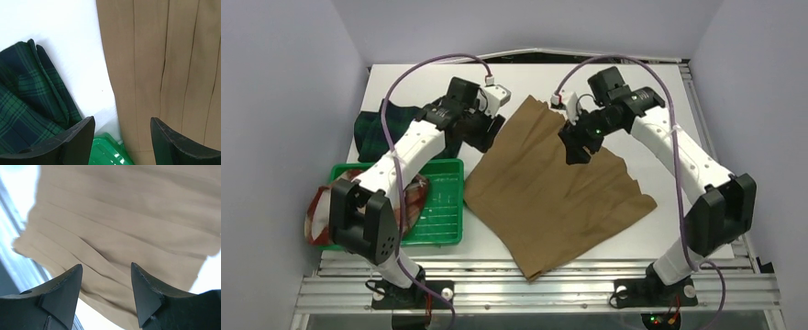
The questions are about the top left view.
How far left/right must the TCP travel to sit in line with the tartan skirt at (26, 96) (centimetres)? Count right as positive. -16.1
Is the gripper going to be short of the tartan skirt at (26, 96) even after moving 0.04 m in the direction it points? yes
